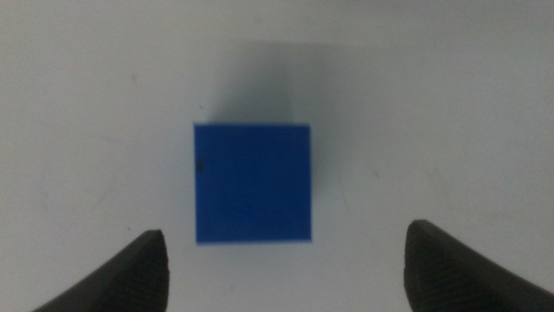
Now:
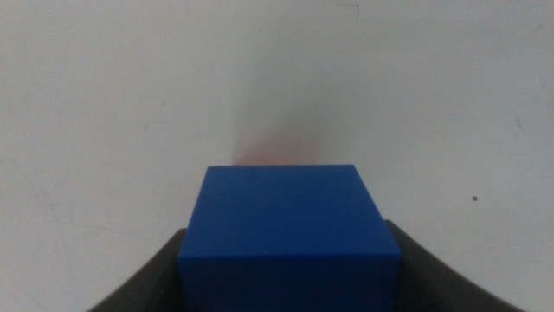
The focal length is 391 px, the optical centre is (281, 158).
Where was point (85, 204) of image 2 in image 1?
[472, 175]
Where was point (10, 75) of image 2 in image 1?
[396, 22]
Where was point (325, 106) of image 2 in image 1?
out of view
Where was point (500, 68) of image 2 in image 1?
out of view
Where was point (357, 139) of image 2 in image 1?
out of view
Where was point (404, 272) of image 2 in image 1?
on the gripper
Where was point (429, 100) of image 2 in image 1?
out of view
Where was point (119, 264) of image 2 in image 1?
[505, 245]
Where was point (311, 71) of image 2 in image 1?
out of view
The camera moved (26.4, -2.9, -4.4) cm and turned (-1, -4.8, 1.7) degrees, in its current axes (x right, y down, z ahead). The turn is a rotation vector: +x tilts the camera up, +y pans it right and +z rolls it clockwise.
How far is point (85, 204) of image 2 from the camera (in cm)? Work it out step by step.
Same point in image 1: (472, 175)
Lens distortion: small
With the camera's turn undone = (472, 175) rotated by (1, 4.8, -1.7) degrees = (515, 162)
Disparity in x = 515 - 85 = 430 px
Pixels from centre = 515 - 281 = 234 px
Depth = (focal length * move right - pixels from centre * move ahead) / disparity = (391 * 26.4 - 234 * (-4.4)) / 430 = (10322.4 - (-1029.6)) / 430 = 11352 / 430 = 26.4 cm
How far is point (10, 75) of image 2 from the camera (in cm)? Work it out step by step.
Same point in image 1: (396, 22)
Lens distortion: small
With the camera's turn undone = (396, 22) rotated by (1, 4.8, -1.7) degrees = (429, 6)
Disparity in x = 429 - 10 = 419 px
Pixels from centre = 429 - 281 = 148 px
Depth = (focal length * move right - pixels from centre * move ahead) / disparity = (391 * 26.4 - 148 * (-4.4)) / 419 = (10322.4 - (-651.2)) / 419 = 10973.6 / 419 = 26.2 cm
